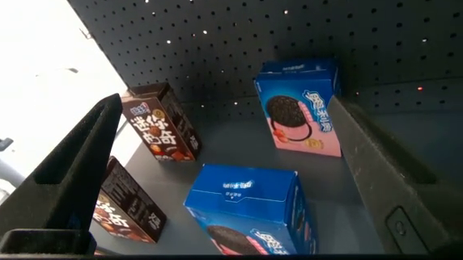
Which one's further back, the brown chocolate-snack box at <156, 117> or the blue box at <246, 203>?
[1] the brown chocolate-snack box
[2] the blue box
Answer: [1] the brown chocolate-snack box
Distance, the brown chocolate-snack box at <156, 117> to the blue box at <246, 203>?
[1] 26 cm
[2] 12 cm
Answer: [1] 26 cm
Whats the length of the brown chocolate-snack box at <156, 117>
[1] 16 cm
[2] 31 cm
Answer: [1] 16 cm
